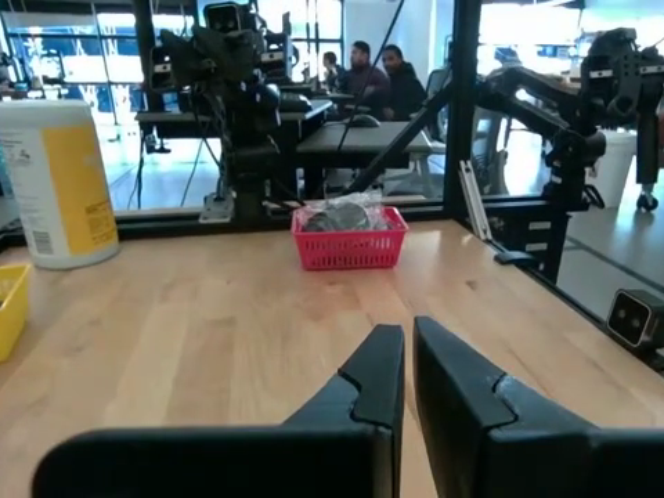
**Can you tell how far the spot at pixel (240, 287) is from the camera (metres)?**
0.564 m

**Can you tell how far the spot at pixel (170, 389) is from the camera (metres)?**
0.384 m

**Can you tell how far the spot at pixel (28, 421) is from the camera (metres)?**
0.353 m

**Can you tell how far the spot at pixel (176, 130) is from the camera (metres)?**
1.245 m

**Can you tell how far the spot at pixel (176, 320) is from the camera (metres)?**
0.491 m

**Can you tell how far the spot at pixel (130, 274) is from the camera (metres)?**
0.608 m

